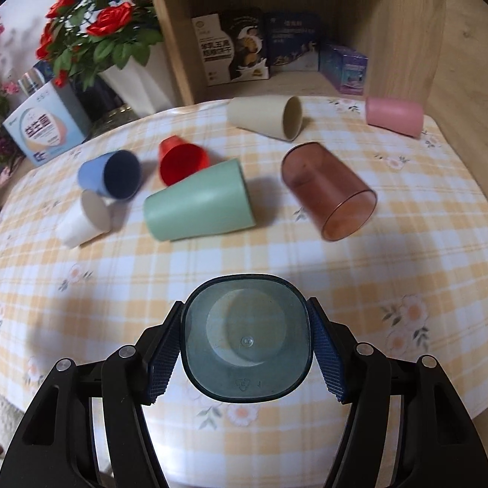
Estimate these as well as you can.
Input: What's the actual width across the teal cup seen at (x=209, y=202)? (Unit: centimetres)
Output: I'd put it at 6.1 centimetres.
Input: please estimate depth for the teal cup seen at (x=209, y=202)
(Unit: centimetres)
Output: Estimated at 20.7 centimetres.
